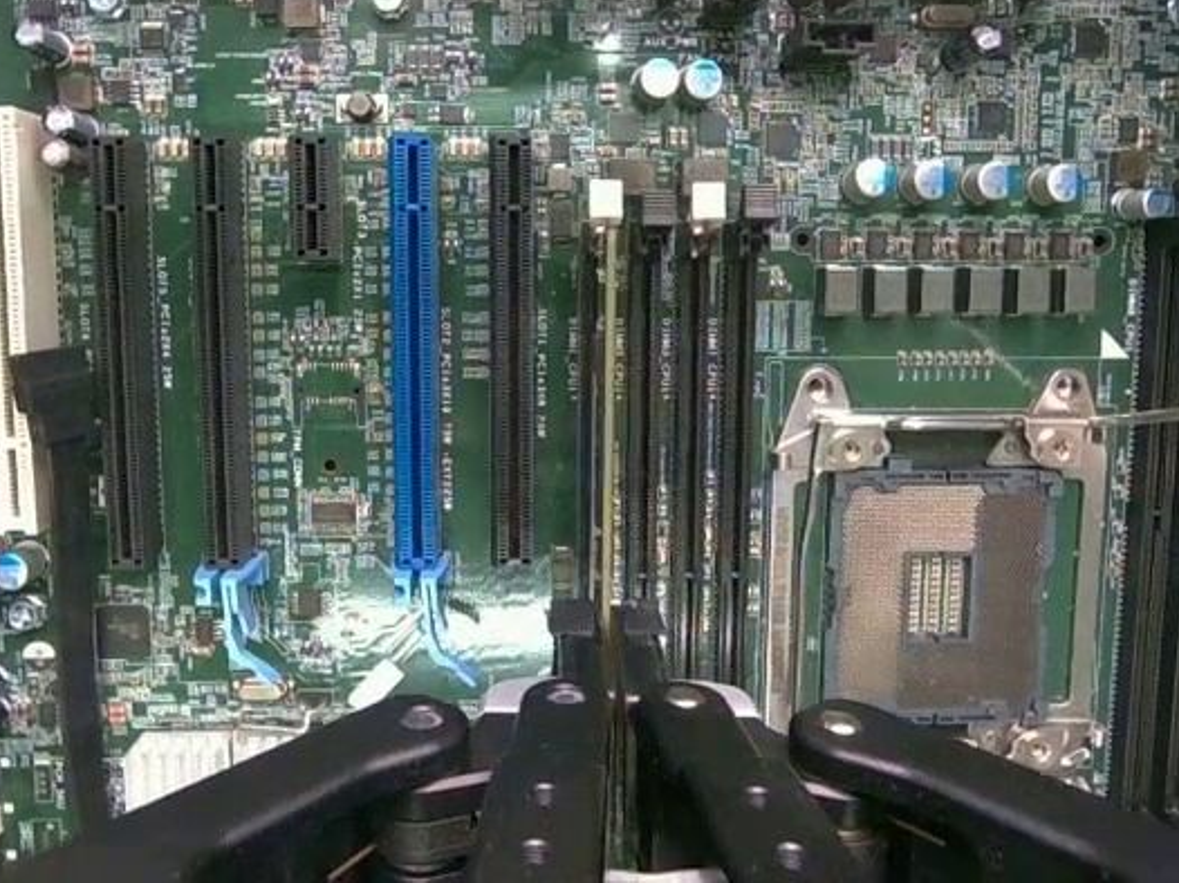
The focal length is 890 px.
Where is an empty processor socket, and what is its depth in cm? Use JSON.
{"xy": [935, 592], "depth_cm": 19.8}
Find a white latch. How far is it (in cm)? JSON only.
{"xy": [604, 205], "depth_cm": 17.1}
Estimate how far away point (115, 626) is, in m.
0.20
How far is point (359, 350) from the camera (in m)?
0.19
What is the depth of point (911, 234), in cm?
19.2
